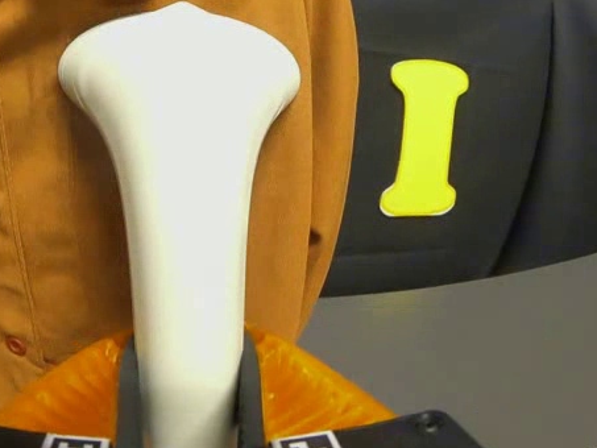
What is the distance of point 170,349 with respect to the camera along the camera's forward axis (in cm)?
11.5

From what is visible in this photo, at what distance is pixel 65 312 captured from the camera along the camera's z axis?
0.669ft

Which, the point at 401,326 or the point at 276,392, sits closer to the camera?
the point at 276,392

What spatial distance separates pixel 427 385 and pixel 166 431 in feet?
0.742

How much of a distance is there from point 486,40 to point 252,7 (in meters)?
0.680

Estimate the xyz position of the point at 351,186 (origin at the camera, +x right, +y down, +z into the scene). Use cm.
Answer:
(8.9, -6.8, 71.5)

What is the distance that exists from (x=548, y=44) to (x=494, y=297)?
690 millimetres

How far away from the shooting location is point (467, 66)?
2.270ft

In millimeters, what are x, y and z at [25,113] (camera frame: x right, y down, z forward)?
(-127, -56, 166)

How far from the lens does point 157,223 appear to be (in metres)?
0.118

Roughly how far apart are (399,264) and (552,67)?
571mm

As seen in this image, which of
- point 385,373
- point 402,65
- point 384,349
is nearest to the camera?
point 385,373

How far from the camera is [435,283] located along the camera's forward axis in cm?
88.6

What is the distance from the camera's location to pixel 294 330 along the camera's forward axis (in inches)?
9.32

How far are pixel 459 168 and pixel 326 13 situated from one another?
2.103 ft

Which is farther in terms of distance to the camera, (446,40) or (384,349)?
(446,40)

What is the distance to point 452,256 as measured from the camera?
0.865 m

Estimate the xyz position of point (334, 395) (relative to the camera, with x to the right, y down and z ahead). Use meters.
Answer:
(0.012, 0.052, 0.106)

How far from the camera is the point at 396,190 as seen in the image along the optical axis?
0.745 m

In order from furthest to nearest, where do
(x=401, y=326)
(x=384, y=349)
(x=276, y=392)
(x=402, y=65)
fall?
(x=402, y=65) → (x=401, y=326) → (x=384, y=349) → (x=276, y=392)

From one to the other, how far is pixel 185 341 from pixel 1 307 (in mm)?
150

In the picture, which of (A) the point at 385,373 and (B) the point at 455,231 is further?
(B) the point at 455,231

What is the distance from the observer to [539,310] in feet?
1.220
